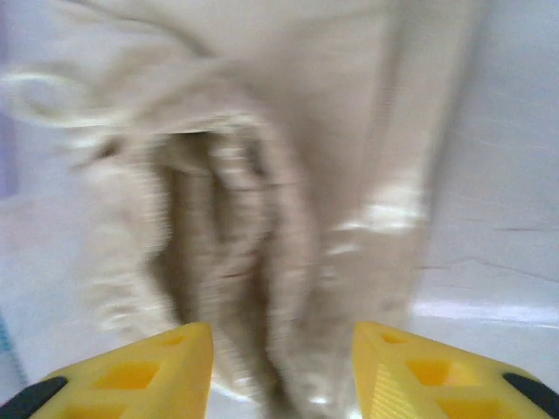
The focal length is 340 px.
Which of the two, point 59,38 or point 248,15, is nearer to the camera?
point 248,15

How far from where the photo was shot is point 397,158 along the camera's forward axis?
0.510 ft

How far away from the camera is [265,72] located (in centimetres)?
17.8

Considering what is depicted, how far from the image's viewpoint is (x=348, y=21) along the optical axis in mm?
150

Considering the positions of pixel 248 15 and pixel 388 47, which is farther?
pixel 248 15

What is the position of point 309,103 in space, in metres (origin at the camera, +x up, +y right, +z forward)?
(0.053, 0.017, 0.170)

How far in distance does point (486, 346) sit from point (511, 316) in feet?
0.067

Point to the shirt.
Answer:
(262, 165)

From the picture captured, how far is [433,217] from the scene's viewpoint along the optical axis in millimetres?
155

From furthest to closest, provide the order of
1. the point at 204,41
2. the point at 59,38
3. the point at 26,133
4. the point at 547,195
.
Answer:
the point at 26,133 → the point at 59,38 → the point at 204,41 → the point at 547,195

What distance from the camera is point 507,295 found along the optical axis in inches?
5.82

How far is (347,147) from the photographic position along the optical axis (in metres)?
0.166

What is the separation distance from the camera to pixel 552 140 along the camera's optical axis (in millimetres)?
125

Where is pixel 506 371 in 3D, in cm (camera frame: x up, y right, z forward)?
(-3.0, 4.3, 6.3)

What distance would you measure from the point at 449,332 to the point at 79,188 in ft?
1.017

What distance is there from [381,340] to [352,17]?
0.134m

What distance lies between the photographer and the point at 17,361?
1.935ft

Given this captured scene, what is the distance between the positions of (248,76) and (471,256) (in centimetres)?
14.1
